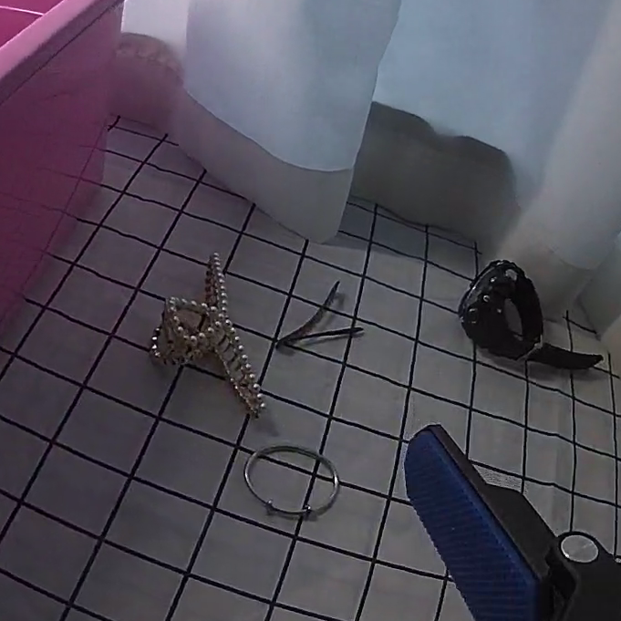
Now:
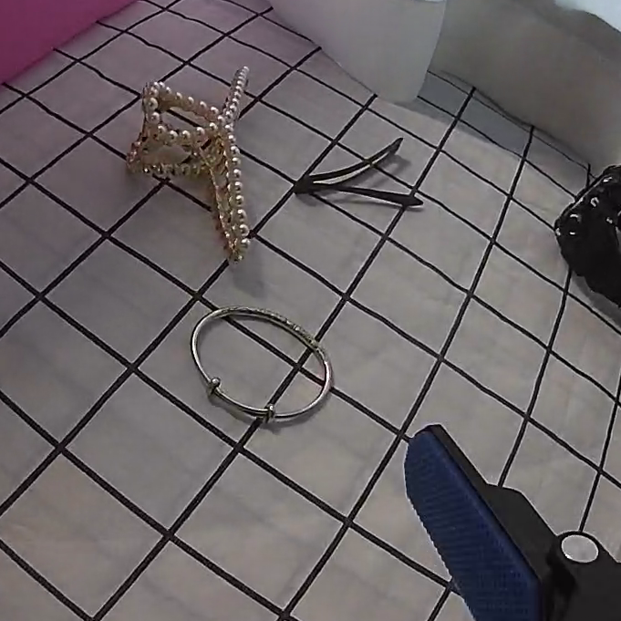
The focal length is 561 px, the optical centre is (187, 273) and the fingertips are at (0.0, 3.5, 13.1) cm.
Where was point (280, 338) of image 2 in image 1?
[298, 459]
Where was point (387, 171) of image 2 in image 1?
[332, 309]
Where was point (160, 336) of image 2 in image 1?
[223, 482]
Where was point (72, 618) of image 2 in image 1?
out of view
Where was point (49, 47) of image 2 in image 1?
[42, 253]
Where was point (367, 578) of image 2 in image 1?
[395, 590]
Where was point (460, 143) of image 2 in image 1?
[378, 264]
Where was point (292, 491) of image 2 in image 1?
[335, 553]
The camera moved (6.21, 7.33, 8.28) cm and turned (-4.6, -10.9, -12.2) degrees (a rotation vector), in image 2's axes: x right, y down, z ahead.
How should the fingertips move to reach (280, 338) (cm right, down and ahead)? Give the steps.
Same point in image 1: (298, 459)
Lens distortion: too large to triangulate
Depth by eye ≈ 21.0 cm
Right of the camera = (x - centre x) * depth / focal length = (280 - 187) * 21.0 / 561 = 3.5 cm
Down from the camera = (y - centre y) * depth / focal length = (338 - 273) * 21.0 / 561 = 2.4 cm
From the fingertips = (right, down, depth) - fingertips = (3.5, 2.4, 21.0) - (0.0, 3.5, 13.1) = (3.5, -1.1, 7.9) cm
Between the fingers? no
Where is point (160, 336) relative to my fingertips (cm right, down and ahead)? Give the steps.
Same point in image 1: (223, 482)
Lens distortion: small
Without the rotation = (223, 482) rotated by (4.6, 10.9, 12.2) degrees = (289, 451)
Disparity in x = 289 - 160 = 129 px
Pixels from centre = 289 - 187 = 102 px
Depth = (focal length * move right - pixels from centre * move ahead) / disparity = (561 * 6.21 - 102 * 8.28) / 129 = (3483.81 - 844.56) / 129 = 2639.25 / 129 = 20.5 cm
Right of the camera = (x - centre x) * depth / focal length = (160 - 187) * 20.5 / 561 = -1.0 cm
Down from the camera = (y - centre y) * depth / focal length = (336 - 273) * 20.5 / 561 = 2.3 cm
From the fingertips = (right, down, depth) - fingertips = (-1.0, 2.3, 20.5) - (0.0, 3.5, 13.1) = (-1.0, -1.2, 7.4) cm
Between the fingers? no
